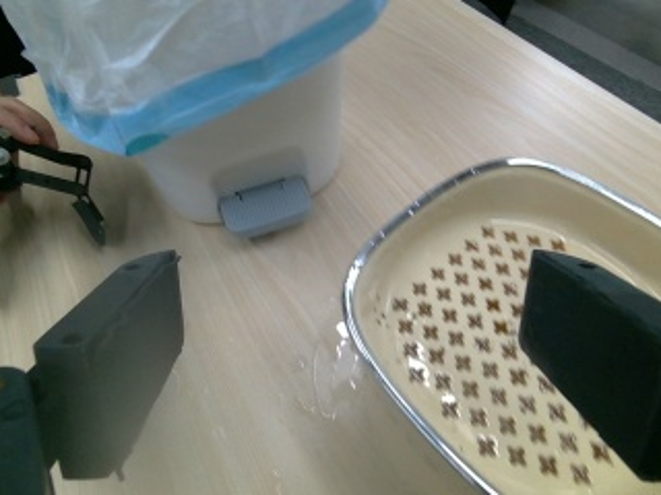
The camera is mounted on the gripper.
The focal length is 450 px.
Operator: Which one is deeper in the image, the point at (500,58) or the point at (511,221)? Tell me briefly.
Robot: The point at (500,58) is the more distant one.
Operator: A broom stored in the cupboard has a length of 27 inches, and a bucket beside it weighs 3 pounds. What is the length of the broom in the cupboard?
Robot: 27 inches
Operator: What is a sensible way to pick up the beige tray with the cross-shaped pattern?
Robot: Grip its rim and keep it level
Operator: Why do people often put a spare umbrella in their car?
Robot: They keep it there so they can stay dry if it rains unexpectedly.
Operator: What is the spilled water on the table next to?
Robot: The spilled water is next to the beige tray with the shiny rim.
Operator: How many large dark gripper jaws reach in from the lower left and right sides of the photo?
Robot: Two
